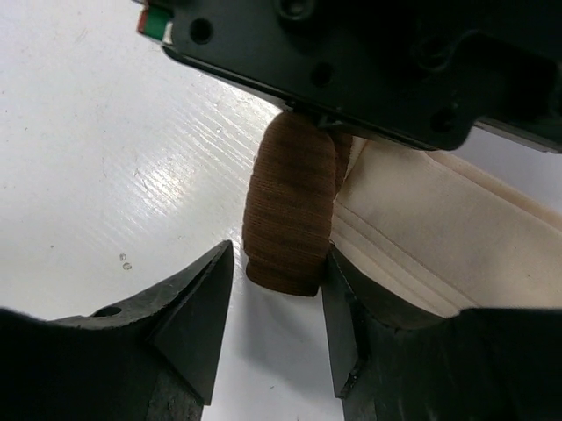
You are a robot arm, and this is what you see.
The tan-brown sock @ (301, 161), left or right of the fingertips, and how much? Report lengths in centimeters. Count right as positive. 1.0
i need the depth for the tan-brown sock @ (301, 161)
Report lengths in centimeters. 11.9
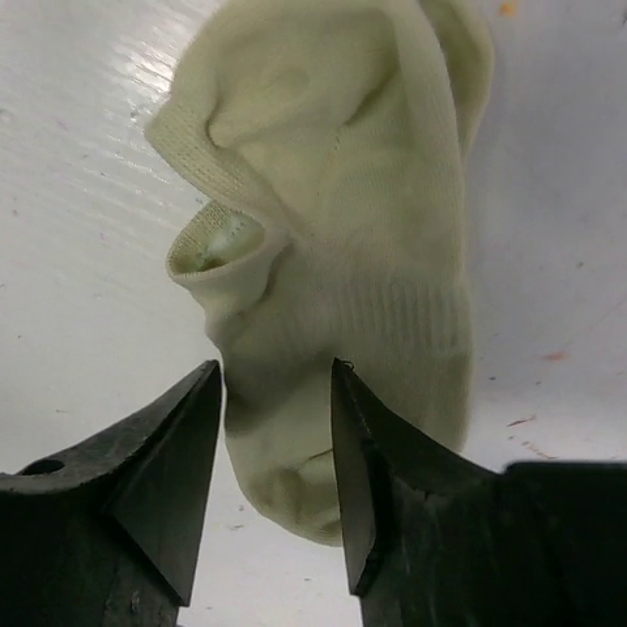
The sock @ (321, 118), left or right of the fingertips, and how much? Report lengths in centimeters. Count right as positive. 1.1
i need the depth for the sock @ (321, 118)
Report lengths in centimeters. 10.0
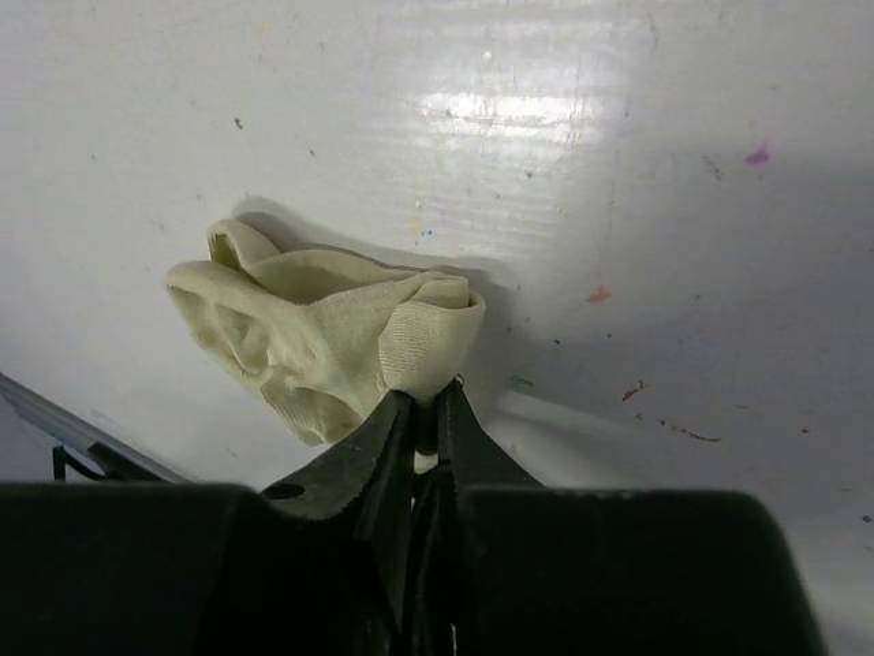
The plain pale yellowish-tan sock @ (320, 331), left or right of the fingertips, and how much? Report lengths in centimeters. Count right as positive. -3.0
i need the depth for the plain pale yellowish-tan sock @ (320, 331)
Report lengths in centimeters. 14.8
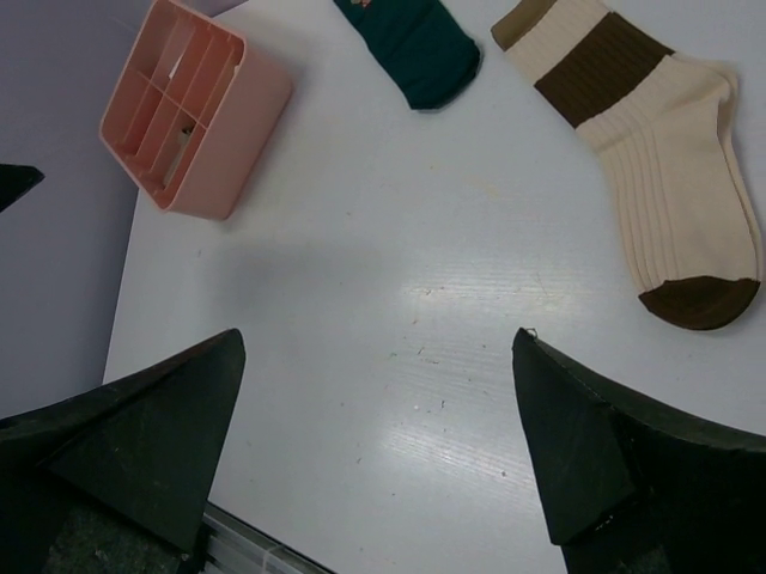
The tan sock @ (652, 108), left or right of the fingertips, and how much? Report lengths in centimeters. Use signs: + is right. 19.5
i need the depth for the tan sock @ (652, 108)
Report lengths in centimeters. 34.3
